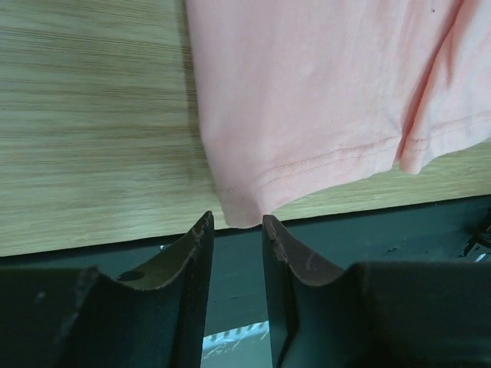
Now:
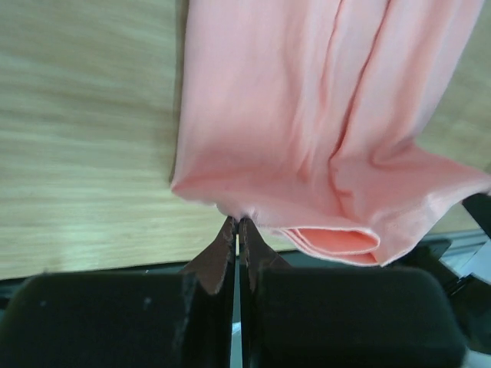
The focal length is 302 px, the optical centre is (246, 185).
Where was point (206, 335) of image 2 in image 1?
on the gripper
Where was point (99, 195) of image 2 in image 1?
[54, 120]
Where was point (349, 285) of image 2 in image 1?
on the gripper
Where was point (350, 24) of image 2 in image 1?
out of view
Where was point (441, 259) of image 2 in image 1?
out of view
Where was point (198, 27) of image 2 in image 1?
out of view
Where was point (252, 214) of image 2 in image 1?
moved
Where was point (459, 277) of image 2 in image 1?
out of view
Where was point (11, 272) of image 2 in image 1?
out of view
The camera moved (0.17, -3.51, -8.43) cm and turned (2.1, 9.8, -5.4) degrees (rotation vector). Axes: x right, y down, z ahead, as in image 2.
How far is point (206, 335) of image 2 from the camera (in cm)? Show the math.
Match in image 1: it moves with the camera, so can't triangulate
Depth by eye ≈ 4.9 cm
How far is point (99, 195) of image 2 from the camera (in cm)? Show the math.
Match in image 1: (54, 120)
Lens distortion: small
Corrected for the turn = (54, 120) rotated by (-2.1, -9.8, 5.4) degrees = (-18, 101)
Disparity in x = -18 − 99 = -117 px
Pixels from centre = -18 − 246 = -264 px
Depth = (focal length × move right − pixels from centre × move ahead) ÷ disparity = (302 × 0.17 − (-264) × (-8.43)) ÷ (-117) = (51.34 − 2225.52) ÷ (-117) = -2174.18 ÷ (-117) = 18.6 cm
